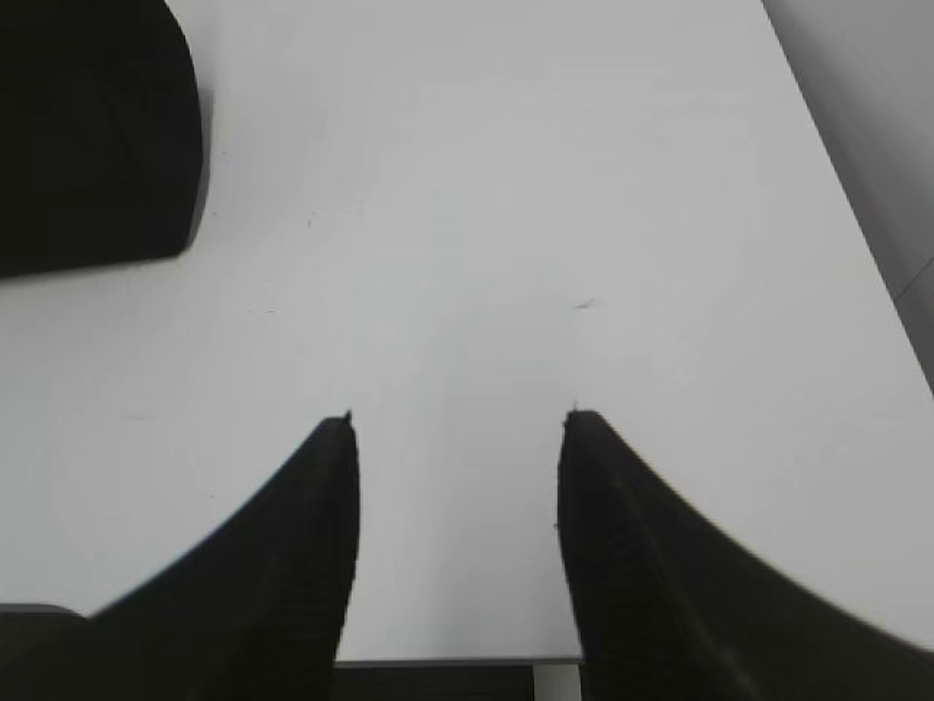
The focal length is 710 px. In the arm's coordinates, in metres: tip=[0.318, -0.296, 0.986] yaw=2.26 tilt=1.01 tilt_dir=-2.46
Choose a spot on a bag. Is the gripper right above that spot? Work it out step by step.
Bag: at (88, 132)
Where the gripper would land: (451, 668)
Offset right in the picture ≈ -0.171 m
Offset up in the picture ≈ 0.222 m
Picture right, in the arm's axes = (cos(yaw), sin(yaw)) = (cos(2.26), sin(2.26)) = (-0.636, 0.772)
Picture up, in the arm's axes = (-sin(yaw), cos(yaw)) = (-0.772, -0.636)
Move = offset right · picture right + offset up · picture up = -0.171 · (-0.636, 0.772) + 0.222 · (-0.772, -0.636) = (-0.063, -0.273) m
New position = tip + move = (0.318, -0.296) + (-0.063, -0.273) = (0.255, -0.569) m
Length of the move = √((-0.063)² + (-0.273)²) = 0.280 m
Lined up (within 0.02 m)? 0.280 ≥ 0.02, so no
